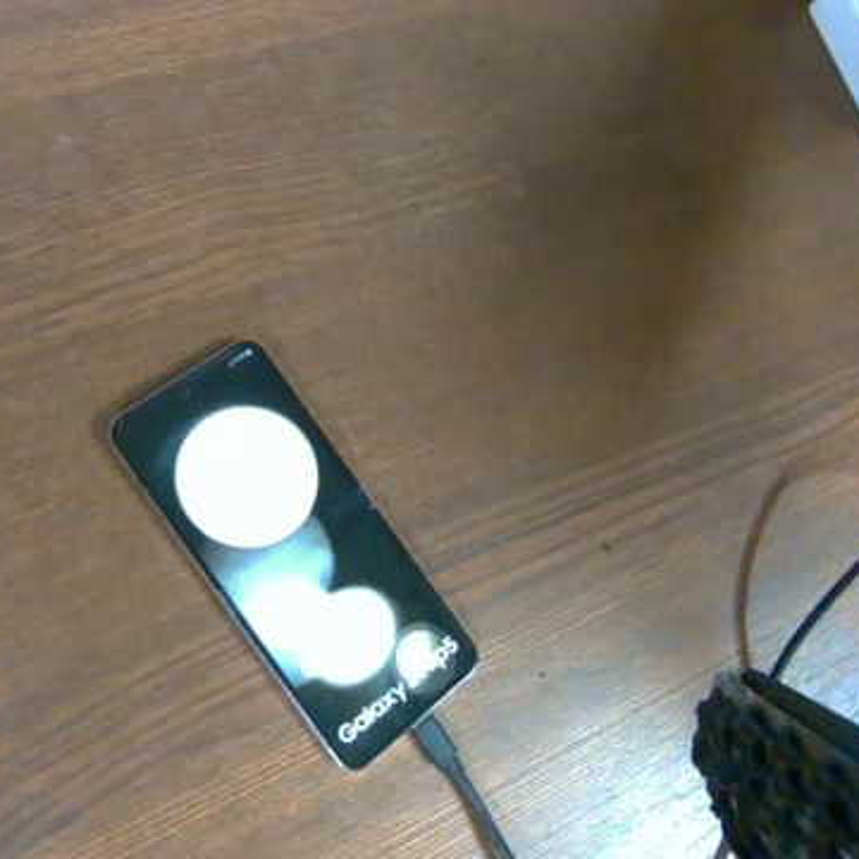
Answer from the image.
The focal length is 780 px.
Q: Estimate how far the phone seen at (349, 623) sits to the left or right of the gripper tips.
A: Roughly 0.3 cm to the left.
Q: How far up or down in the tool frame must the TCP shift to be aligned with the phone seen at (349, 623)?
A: Go 13.3 cm down.
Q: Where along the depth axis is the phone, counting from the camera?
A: 30.9 cm, roughly.
